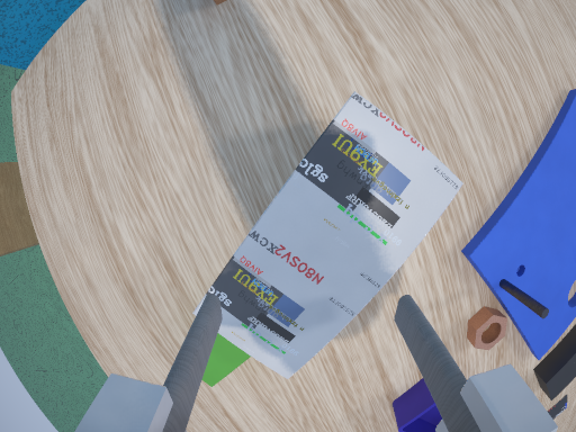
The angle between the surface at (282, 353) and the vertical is 90°.
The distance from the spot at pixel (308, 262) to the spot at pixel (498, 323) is 18 cm.
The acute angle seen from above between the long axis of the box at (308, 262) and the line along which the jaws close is 55°.
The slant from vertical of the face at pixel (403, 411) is 0°.
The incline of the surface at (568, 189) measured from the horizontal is 0°.
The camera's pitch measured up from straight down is 12°.
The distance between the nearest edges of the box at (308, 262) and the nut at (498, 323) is 11 cm.
